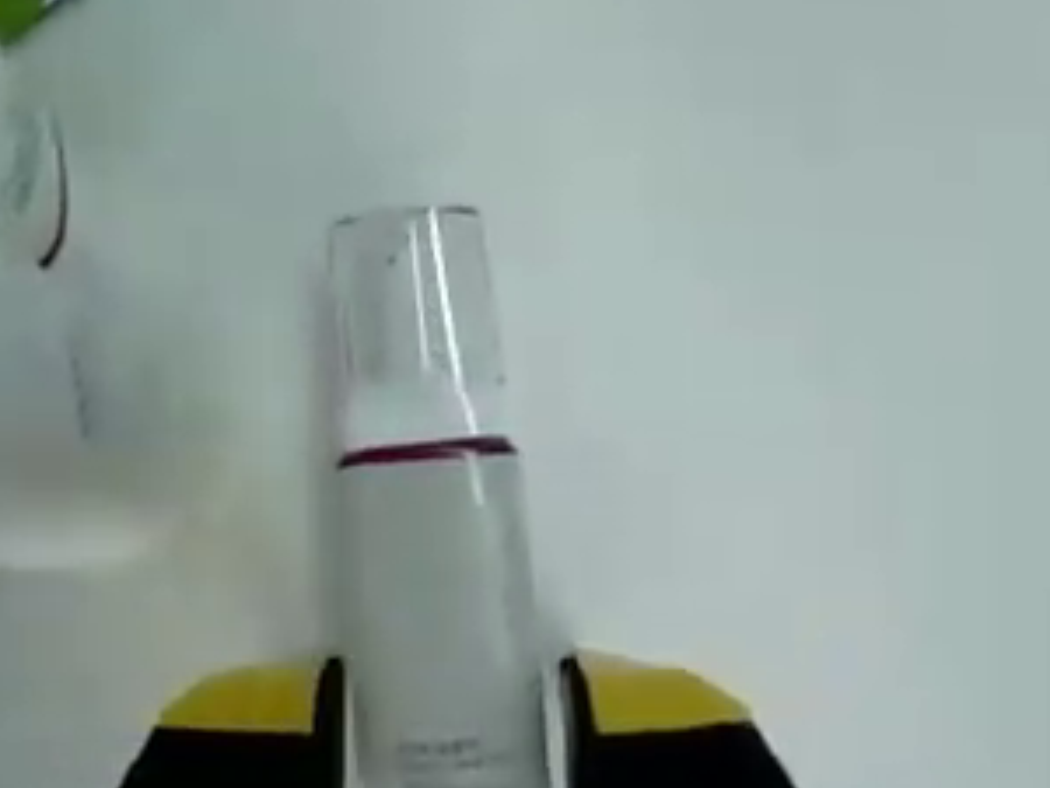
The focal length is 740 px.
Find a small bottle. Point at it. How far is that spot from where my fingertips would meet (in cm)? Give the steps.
Where the fingertips would meet: at (521, 632), depth: about 12.8 cm
Small bottle: at (453, 667), depth: about 9.7 cm
Ahead = object depth - fingertip depth = 9.7 - 12.8 = -3.1 cm
Right of the fingertips: about -1.2 cm
Down from the fingertips: about -0.8 cm
Straight-line distance = sqrt(ahead^2 + right^2 + down^2) = sqrt((-3.1)^2 + (-1.2)^2 + (-0.8)^2) = 3.4 cm
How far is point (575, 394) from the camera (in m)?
0.138
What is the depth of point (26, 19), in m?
0.165
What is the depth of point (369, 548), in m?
0.107
